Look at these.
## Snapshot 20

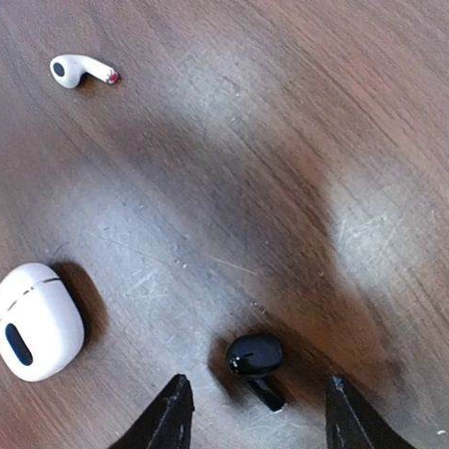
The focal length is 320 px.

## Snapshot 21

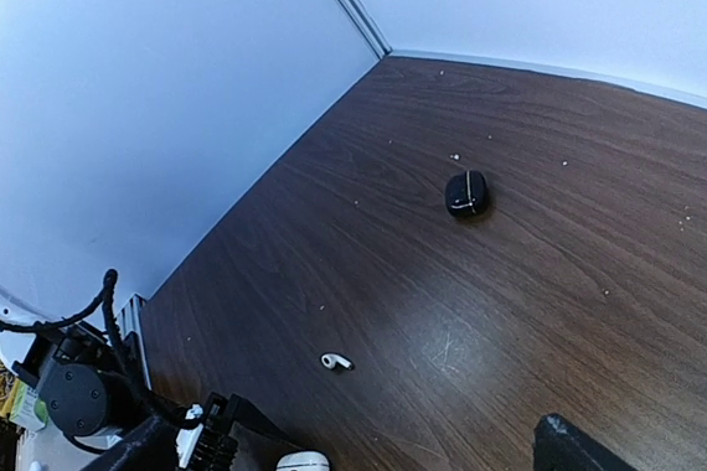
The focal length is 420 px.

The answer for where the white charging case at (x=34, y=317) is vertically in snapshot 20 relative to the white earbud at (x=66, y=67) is down.
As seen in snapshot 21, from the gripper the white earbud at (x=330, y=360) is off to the left.
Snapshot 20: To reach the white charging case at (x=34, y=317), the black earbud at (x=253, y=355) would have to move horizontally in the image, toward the left.
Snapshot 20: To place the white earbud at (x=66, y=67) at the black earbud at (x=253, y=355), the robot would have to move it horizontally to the right in the image.
